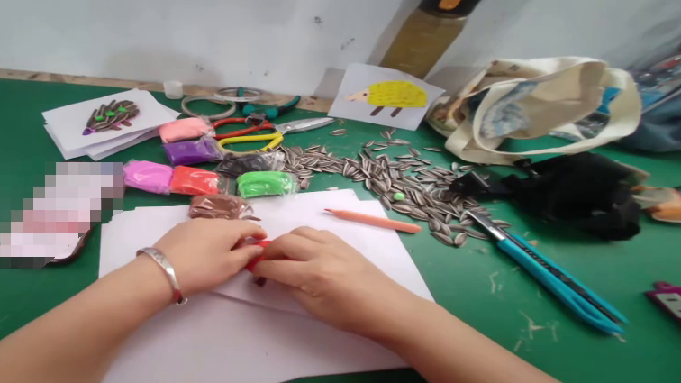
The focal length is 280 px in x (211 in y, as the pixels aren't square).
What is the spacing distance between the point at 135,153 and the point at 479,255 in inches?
17.63

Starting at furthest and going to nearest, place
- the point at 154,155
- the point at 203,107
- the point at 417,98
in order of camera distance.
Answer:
1. the point at 417,98
2. the point at 203,107
3. the point at 154,155

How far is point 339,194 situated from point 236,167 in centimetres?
13.9

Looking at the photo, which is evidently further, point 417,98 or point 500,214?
point 417,98

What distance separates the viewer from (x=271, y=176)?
32.5 centimetres

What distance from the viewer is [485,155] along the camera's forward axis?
49.8 centimetres

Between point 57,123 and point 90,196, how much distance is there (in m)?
0.152

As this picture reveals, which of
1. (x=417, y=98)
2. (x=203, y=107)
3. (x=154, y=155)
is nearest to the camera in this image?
(x=154, y=155)

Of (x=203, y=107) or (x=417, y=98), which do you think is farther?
(x=417, y=98)

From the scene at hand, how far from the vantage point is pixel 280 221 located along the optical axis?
31.7 cm

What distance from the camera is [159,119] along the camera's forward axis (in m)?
0.332

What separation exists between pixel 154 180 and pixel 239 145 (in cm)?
14.9

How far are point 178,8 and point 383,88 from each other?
339mm

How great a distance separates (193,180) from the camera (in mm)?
288

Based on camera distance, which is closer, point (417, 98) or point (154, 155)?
point (154, 155)

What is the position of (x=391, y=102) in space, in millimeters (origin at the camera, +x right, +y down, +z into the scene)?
(75, -187, 493)

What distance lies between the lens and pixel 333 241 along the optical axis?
24.9 cm

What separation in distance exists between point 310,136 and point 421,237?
242 mm

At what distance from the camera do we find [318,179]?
0.386 metres

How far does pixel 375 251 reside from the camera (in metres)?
0.333

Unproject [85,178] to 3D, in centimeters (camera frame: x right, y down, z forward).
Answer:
(-27.7, -2.0, 24.1)

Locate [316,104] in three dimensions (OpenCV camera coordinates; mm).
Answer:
(-45, -212, 527)

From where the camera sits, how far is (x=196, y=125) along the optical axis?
14.27 inches
